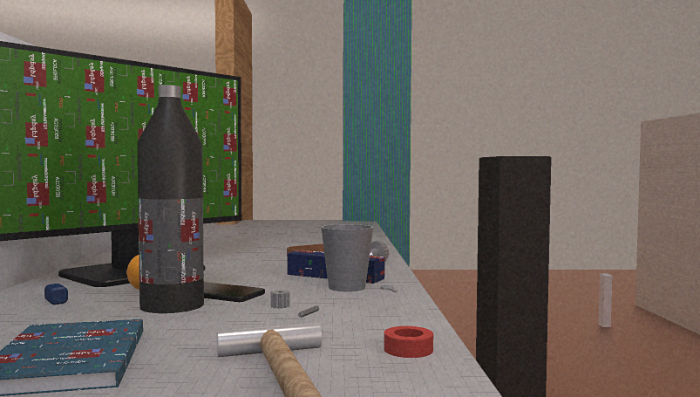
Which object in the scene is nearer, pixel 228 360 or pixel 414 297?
pixel 228 360

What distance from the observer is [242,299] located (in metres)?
0.851

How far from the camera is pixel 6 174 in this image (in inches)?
35.58

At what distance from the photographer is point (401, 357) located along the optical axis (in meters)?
0.608

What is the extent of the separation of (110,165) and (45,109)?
0.462 feet

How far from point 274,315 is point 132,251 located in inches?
17.07

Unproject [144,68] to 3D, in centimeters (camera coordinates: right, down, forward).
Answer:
(-38.2, -24.1, 107.2)

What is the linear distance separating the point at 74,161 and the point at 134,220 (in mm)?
152

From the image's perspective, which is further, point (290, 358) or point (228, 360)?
point (228, 360)

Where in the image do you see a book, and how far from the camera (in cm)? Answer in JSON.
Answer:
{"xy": [62, 359], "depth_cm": 55.2}

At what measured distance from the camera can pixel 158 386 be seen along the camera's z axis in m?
0.524

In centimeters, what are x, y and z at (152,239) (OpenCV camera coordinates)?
(-26.7, 5.5, 78.0)

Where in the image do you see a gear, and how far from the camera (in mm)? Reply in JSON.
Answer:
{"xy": [280, 298], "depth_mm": 815}

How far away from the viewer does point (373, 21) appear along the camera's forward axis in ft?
6.849

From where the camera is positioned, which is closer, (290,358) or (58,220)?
(290,358)

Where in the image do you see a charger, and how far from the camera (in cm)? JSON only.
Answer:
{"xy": [56, 294], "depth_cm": 82.8}

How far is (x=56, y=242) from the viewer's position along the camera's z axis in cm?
113.8

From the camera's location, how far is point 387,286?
37.34 inches

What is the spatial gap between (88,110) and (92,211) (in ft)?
0.576

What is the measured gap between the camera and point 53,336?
625mm
